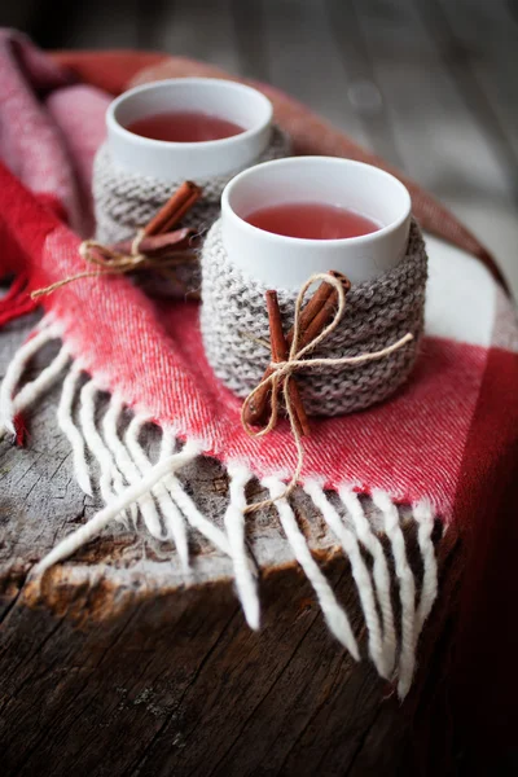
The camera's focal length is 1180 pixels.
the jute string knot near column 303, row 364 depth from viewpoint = 46.4cm
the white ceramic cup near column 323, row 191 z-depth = 51.9cm
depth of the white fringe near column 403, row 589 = 46.0cm
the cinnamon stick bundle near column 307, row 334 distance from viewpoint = 46.8cm
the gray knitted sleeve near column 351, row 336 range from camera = 47.6cm
